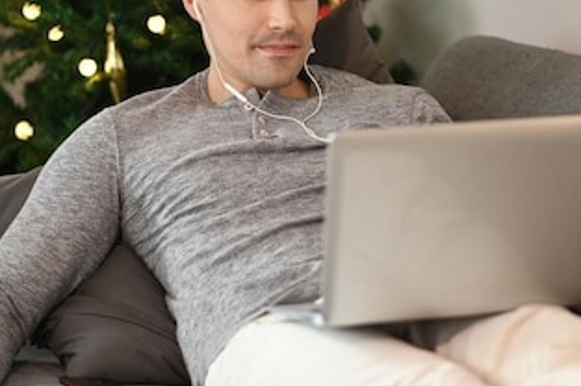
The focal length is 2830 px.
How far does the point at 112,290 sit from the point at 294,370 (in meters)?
0.63

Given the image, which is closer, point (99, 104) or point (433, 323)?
point (433, 323)

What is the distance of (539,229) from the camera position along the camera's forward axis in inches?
137

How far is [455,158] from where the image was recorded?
11.1ft

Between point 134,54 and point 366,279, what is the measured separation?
1.90 m

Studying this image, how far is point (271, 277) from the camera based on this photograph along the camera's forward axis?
3.92 m

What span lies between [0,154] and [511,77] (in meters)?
1.21

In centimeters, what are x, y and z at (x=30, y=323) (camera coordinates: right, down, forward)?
(-37, 19, 408)

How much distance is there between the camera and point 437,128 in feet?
11.0

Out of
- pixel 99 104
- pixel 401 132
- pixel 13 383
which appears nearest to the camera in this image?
pixel 401 132

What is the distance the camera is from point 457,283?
3.48 m

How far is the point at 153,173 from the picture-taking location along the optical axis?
4.19 m

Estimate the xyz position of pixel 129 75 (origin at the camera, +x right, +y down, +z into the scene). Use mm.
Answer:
(-302, -220, 5303)

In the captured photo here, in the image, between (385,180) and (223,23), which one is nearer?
(385,180)

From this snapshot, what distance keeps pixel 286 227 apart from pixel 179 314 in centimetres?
20

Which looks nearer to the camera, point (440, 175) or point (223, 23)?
point (440, 175)

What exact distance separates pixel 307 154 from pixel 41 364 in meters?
0.50

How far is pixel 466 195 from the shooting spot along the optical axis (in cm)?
341

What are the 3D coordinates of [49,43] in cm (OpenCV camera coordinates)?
(-45, -28, 525)

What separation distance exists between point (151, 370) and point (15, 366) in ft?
0.72

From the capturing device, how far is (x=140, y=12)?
17.1 feet

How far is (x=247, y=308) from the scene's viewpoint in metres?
3.88

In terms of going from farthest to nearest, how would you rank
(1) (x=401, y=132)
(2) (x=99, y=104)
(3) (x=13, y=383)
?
(2) (x=99, y=104), (3) (x=13, y=383), (1) (x=401, y=132)
